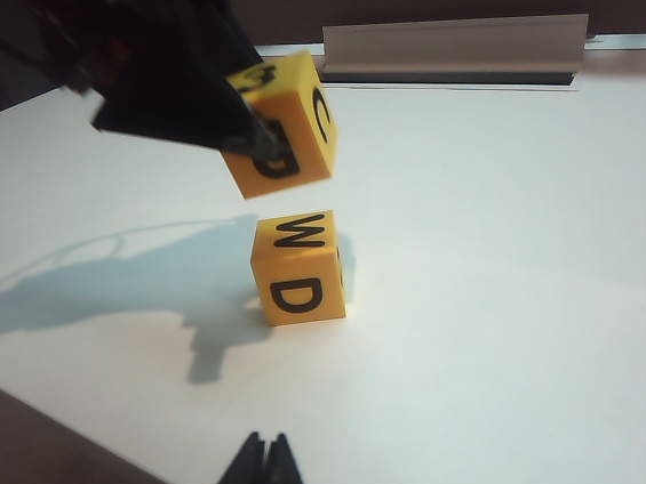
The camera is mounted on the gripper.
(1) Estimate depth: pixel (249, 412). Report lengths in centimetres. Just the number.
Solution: 26.8
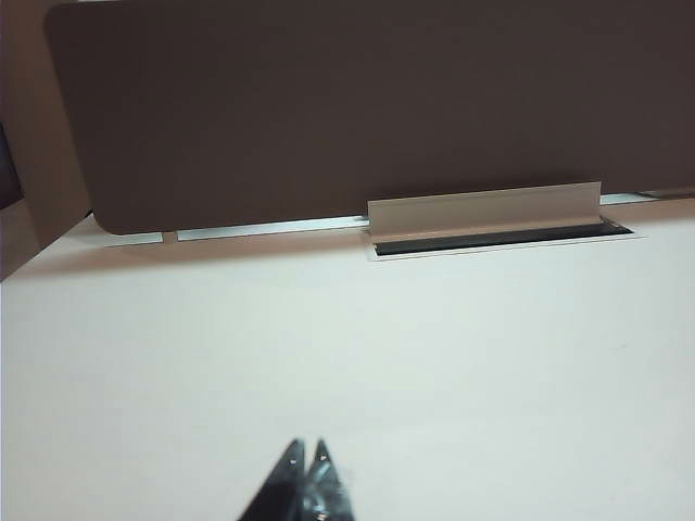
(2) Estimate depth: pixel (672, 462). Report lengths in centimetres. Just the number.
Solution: 32.5
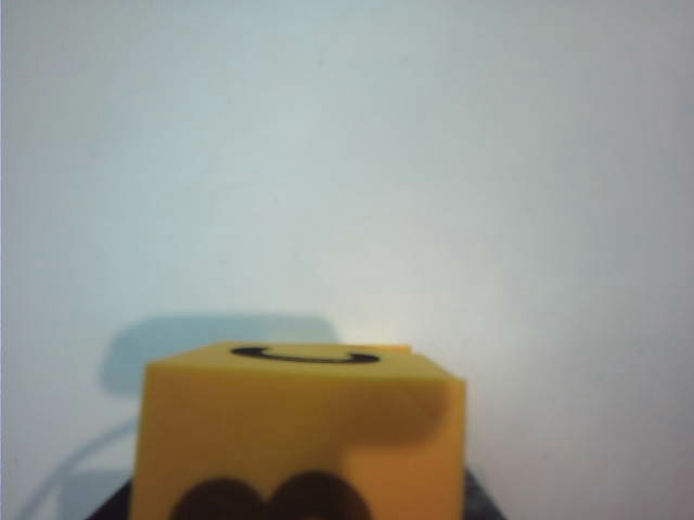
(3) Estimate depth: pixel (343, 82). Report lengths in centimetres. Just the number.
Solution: 20.1
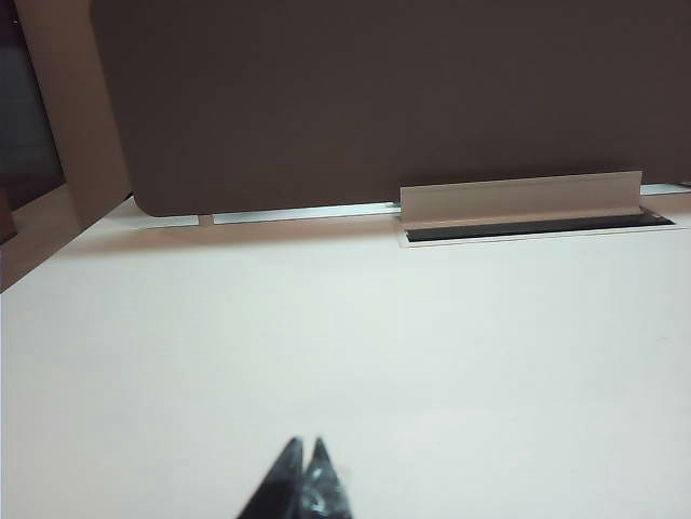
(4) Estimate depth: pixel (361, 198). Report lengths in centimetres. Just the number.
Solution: 81.9
